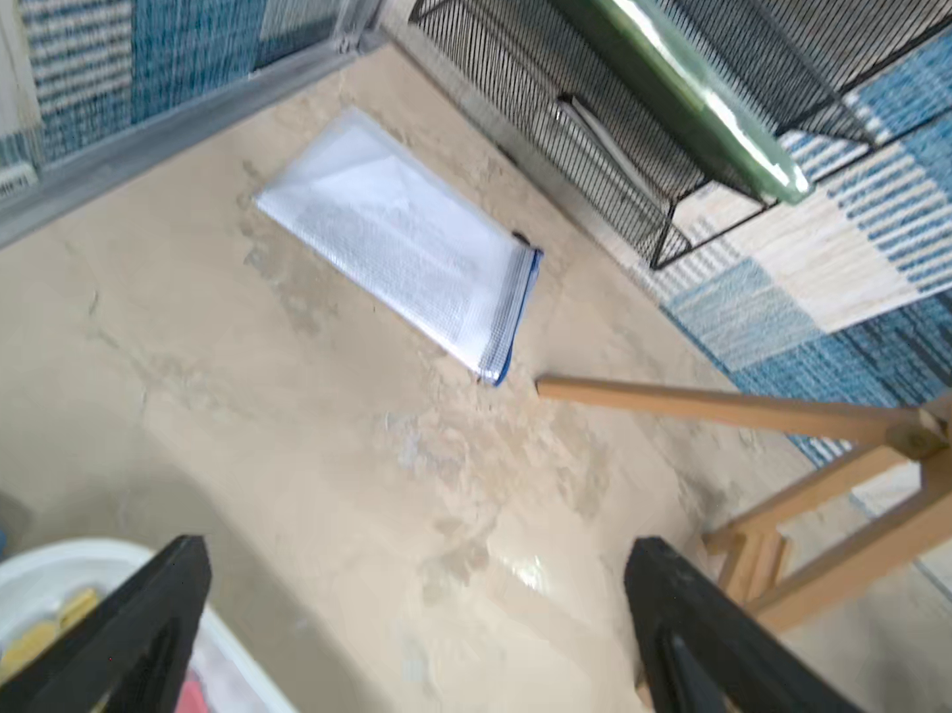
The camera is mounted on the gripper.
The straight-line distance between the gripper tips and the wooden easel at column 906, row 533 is 25.1 cm.
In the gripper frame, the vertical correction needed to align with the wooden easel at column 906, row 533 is 9.1 cm down.
